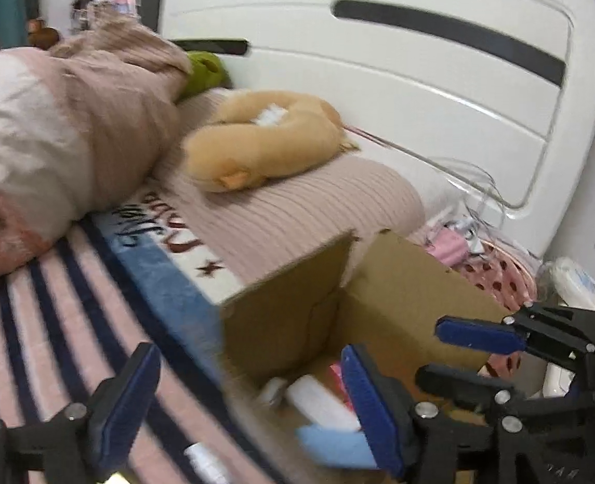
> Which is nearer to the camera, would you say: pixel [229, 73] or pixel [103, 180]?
pixel [103, 180]
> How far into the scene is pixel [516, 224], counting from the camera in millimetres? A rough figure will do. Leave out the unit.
522
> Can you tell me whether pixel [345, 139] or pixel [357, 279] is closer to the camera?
pixel [357, 279]
